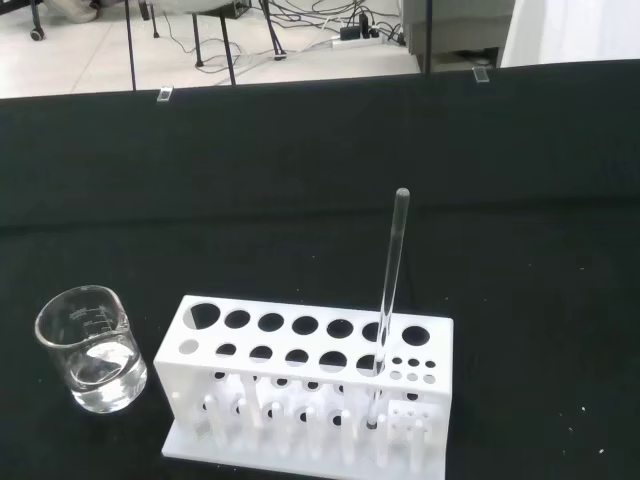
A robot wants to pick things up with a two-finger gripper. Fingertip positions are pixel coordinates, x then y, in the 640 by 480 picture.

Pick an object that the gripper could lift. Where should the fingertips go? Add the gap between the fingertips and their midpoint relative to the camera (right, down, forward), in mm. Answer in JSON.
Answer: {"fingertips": [[34, 363], [138, 313]], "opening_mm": 89, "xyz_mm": [-198, 82, 520]}

